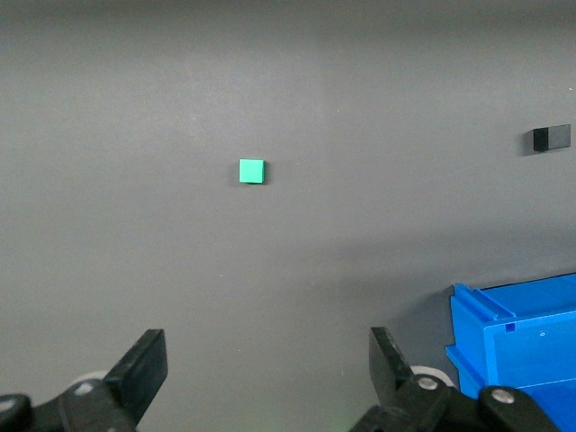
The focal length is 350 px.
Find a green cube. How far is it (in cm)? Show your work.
Position in the image: (252, 171)
Endpoints: (238, 171), (265, 171)
Size in the image = 265 − 238 = 27 px
Real size ≈ 4.4 cm
Depth = focal length × real size / size in the image = 350 × 4.4 / 27 = 57.0 cm
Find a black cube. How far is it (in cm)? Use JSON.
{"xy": [551, 138], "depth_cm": 56.0}
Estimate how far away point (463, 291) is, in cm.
57.9
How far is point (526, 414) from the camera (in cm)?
9.0
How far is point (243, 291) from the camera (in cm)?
61.2
